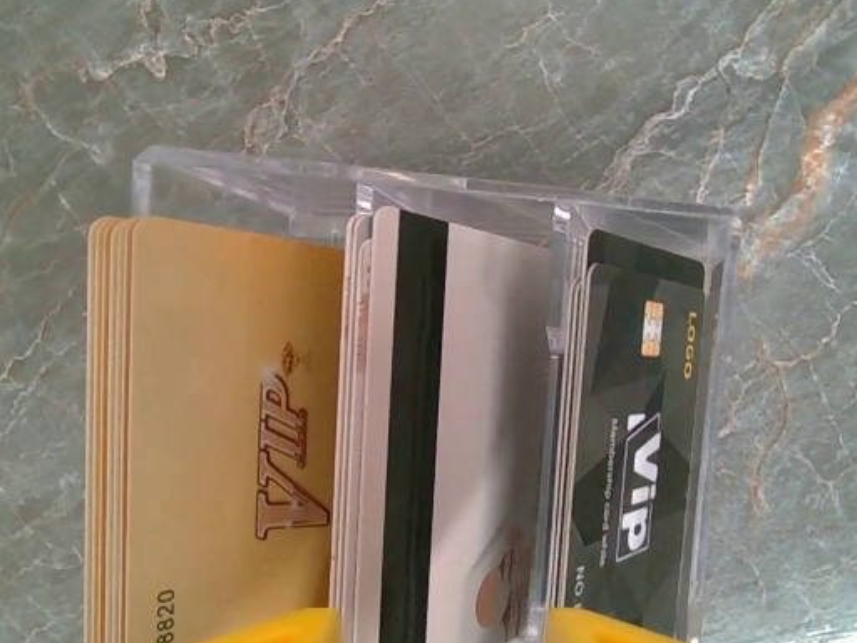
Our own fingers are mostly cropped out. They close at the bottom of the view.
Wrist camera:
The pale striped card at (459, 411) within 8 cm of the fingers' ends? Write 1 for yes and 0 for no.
1
